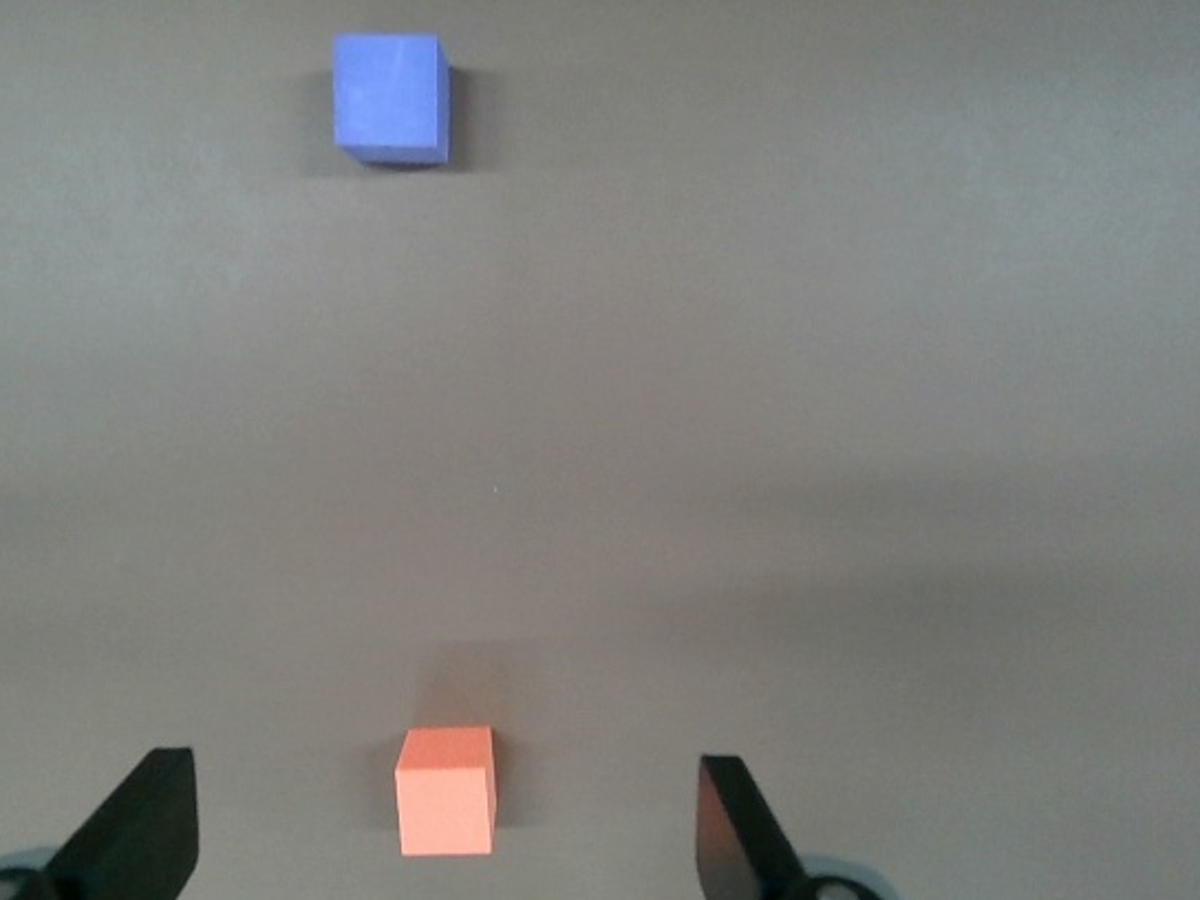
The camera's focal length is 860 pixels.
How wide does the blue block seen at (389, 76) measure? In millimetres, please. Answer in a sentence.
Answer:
To grasp the blue block seen at (389, 76), the gripper must open about 65 mm.
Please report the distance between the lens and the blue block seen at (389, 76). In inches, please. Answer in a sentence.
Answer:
From where the picture was taken, the blue block seen at (389, 76) is about 18.7 in away.
